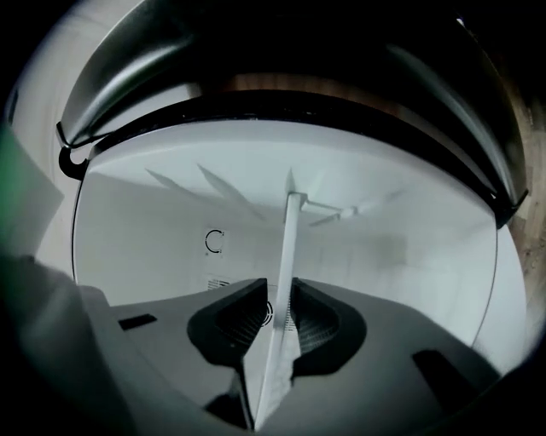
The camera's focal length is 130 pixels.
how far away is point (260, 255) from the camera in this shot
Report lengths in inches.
8.7 in
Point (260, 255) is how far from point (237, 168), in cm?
19.2 cm
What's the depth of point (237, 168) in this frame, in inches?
2.1 in
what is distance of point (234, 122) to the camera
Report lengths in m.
0.037 m
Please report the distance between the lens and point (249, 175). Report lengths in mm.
69 mm
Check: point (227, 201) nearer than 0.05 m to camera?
nope
